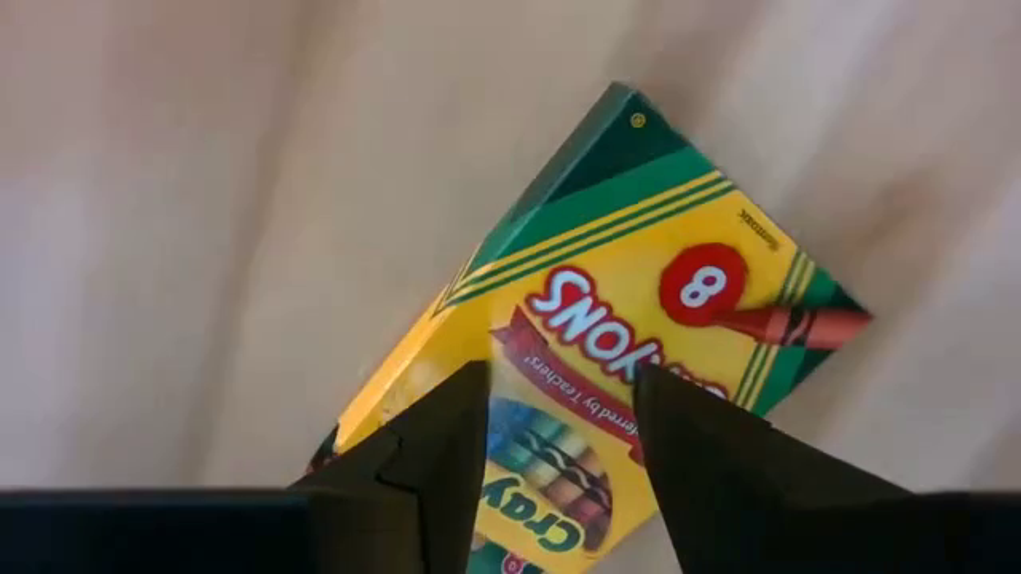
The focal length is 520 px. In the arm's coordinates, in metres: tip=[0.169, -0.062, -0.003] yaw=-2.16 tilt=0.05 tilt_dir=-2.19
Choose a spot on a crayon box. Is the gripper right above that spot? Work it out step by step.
Crayon box: pixel (640, 303)
Spot straight below the gripper: (562, 381)
Gap right in the picture ≈ 0.013 m
Gap up in the picture ≈ 0.021 m
Picture right, in the arm's axes = (cos(yaw), sin(yaw)) = (cos(-2.16), sin(-2.16)) = (-0.556, -0.831)
Picture up, in the arm's axes = (-sin(yaw), cos(yaw)) = (0.831, -0.556)
Move = gap right × picture right + gap up × picture up = 0.013 × (-0.556, -0.831) + 0.021 × (0.831, -0.556) = (0.010, -0.022) m
New position = tip + move = (0.169, -0.062) + (0.010, -0.022) = (0.179, -0.084) m
Distance to move = √(0.010² + (-0.022)²) = 0.024 m
Lined up (within 0.02 m)? 0.024 ≥ 0.02, so no
